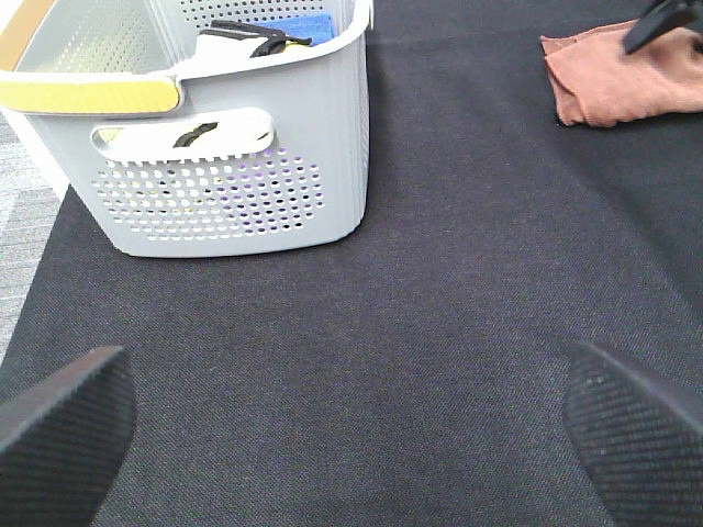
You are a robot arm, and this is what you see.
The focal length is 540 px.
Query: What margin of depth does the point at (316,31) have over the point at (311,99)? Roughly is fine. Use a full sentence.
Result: Depth-wise, the point at (316,31) exceeds the point at (311,99) by 10 inches.
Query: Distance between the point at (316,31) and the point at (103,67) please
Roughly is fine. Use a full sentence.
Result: A string stretched from the point at (316,31) to the point at (103,67) would measure 9 inches.
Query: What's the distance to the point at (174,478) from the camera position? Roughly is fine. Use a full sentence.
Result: The camera's distance to the point at (174,478) comes out to 13 inches.
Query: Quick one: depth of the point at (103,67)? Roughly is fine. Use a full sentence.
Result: Along the camera's viewing axis, the point at (103,67) is 19 inches out.
